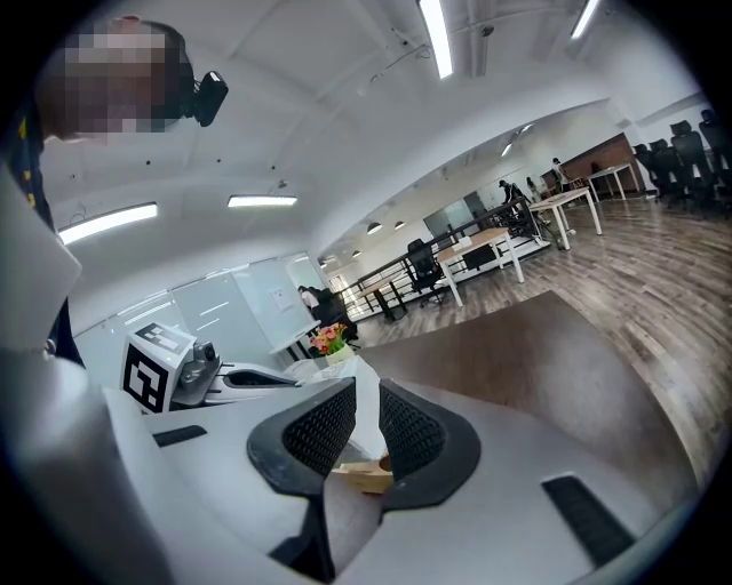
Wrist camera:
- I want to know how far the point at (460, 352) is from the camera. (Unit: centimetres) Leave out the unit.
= 43.0
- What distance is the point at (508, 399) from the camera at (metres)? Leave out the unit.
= 0.227
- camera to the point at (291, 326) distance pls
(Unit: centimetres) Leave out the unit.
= 318.9
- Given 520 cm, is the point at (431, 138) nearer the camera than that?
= Yes.
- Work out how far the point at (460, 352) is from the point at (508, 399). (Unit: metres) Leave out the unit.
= 0.205
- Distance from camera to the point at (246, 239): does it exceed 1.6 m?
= Yes.
